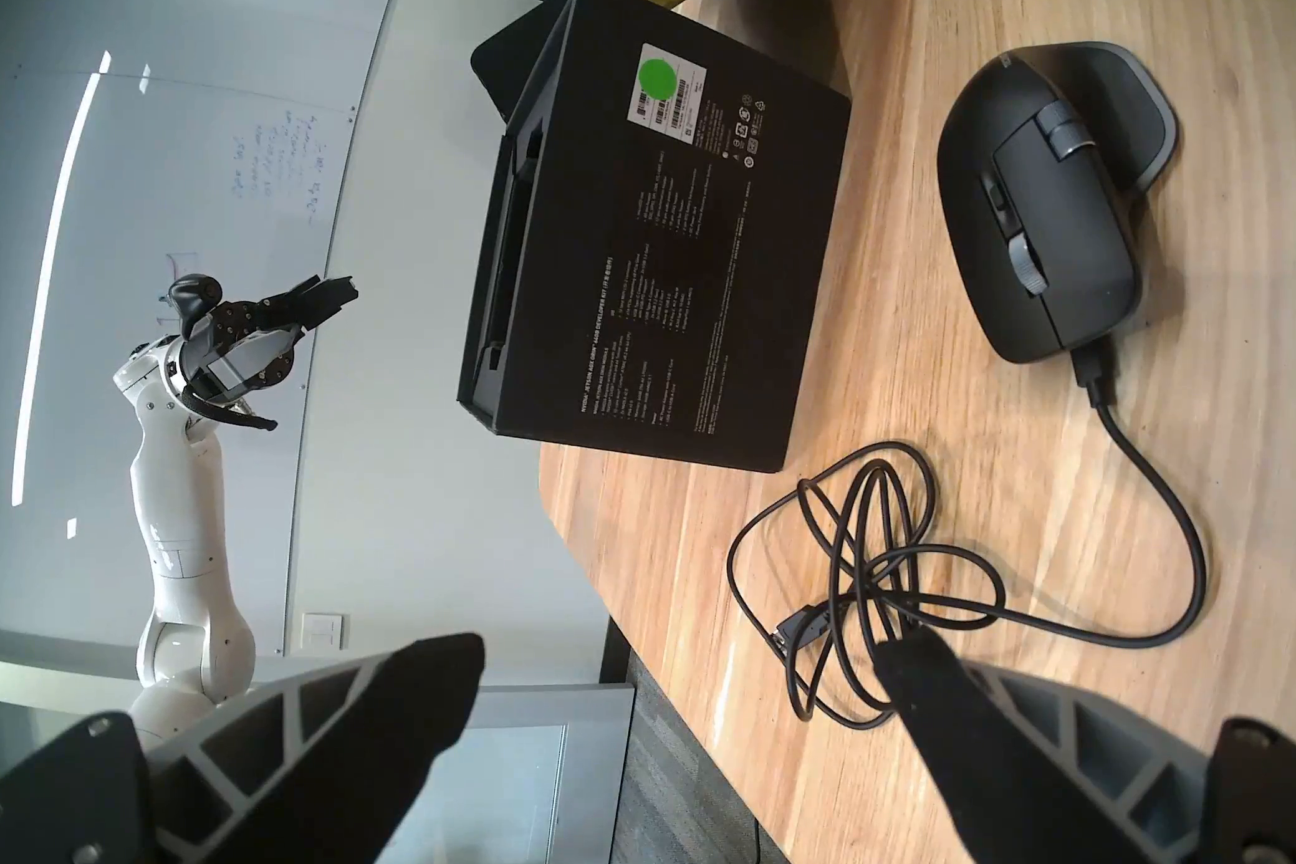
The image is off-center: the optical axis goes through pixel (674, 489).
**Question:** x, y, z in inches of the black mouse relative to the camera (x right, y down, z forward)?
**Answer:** 4.2, -3.3, 6.5

